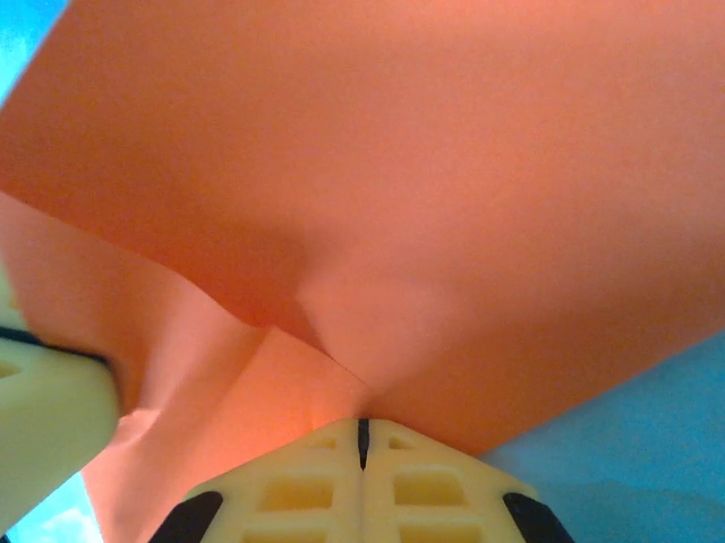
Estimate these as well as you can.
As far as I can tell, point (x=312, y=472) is 0.07 meters from the camera.
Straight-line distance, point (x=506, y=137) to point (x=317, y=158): 0.03 meters.
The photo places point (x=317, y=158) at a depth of 0.08 meters.
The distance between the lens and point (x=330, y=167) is 0.08 meters.
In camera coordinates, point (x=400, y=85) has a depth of 0.07 meters.
